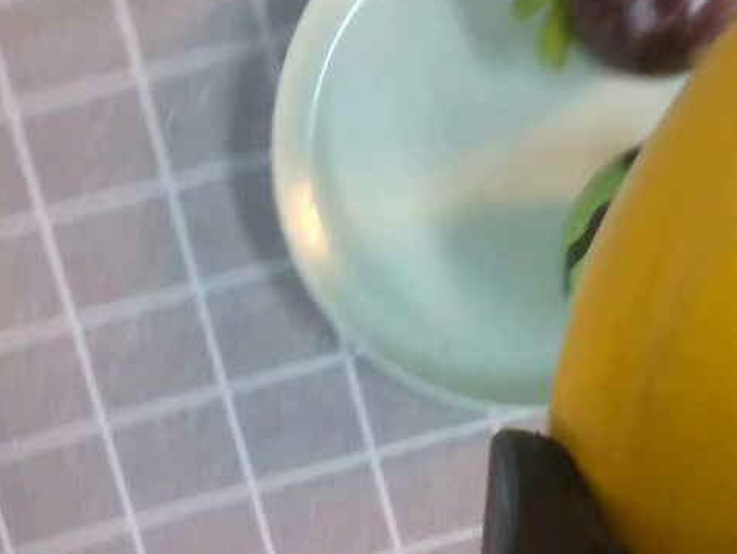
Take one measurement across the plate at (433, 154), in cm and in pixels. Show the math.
Physical span ≈ 11.4 cm
Edge pixels: (282, 74), (573, 198)
Span in pixels = sqrt((573 - 282)^2 + (198 - 74)^2) = 316 px
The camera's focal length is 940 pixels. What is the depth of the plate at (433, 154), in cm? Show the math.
Depth = focal length * physical span / span in pixels = 940 * 11.4 / 316 = 33.9 cm
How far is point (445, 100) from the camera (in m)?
0.344
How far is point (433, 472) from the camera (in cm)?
36.5
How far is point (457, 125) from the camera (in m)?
0.345
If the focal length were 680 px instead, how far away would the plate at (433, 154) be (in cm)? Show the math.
Depth = focal length * physical span / span in pixels = 680 * 11.4 / 316 = 24.5 cm
